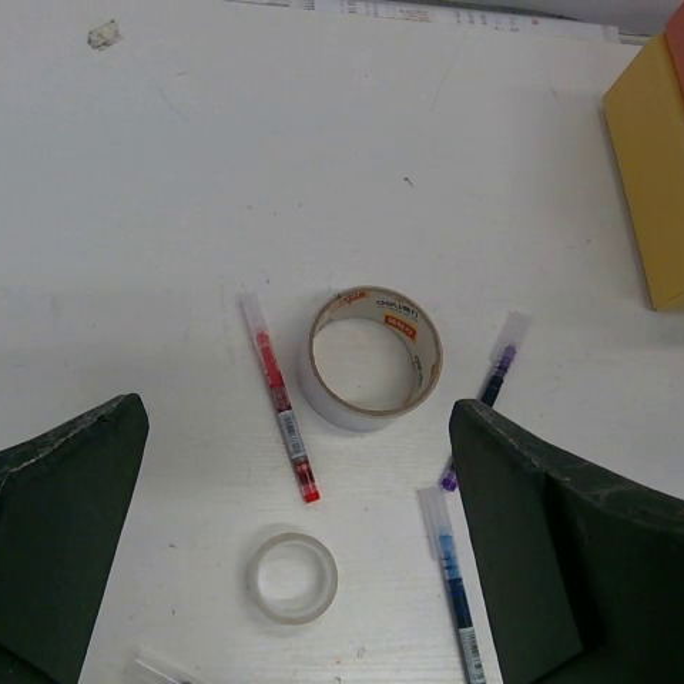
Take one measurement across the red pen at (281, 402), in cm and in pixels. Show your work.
True size ≈ 14.3 cm
Opposite edges: (247, 294), (313, 502)
Size in pixels = √((313 − 247)² + (502 − 294)²) = 218 px
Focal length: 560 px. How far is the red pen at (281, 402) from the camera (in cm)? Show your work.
Depth = focal length × true size / size in pixels = 560 × 14.3 / 218 = 36.7 cm
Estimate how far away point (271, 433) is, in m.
0.357
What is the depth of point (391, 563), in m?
0.342
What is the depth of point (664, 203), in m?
0.410
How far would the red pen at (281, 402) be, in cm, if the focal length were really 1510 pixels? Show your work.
Depth = focal length × true size / size in pixels = 1510 × 14.3 / 218 = 99.1 cm
